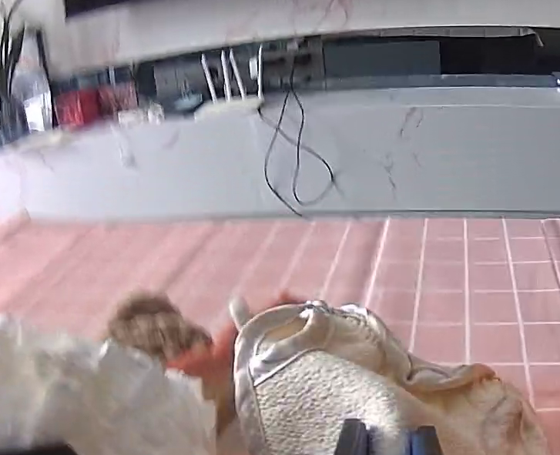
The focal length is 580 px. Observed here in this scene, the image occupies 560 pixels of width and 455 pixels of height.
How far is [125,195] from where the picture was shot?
5.962 ft

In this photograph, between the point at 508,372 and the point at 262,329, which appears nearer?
the point at 262,329

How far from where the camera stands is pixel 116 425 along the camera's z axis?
0.19 metres

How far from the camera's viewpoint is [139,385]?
199 mm

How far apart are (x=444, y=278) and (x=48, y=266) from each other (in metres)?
0.42

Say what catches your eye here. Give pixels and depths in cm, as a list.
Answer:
- cream knitted cloth (316,392): 16.0 cm

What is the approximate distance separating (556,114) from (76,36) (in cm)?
160.7

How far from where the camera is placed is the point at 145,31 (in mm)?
1852

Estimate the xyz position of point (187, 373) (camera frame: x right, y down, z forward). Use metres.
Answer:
(-0.045, 0.067, 0.266)

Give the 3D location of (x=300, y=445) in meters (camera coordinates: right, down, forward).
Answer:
(0.005, 0.061, 0.156)

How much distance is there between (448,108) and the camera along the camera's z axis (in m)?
1.42

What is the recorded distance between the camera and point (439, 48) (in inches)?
63.36

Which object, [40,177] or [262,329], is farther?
[40,177]

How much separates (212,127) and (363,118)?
431mm

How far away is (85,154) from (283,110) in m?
0.68

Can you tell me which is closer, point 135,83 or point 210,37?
point 210,37

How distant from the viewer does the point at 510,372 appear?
0.34 metres

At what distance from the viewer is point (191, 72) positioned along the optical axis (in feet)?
6.07
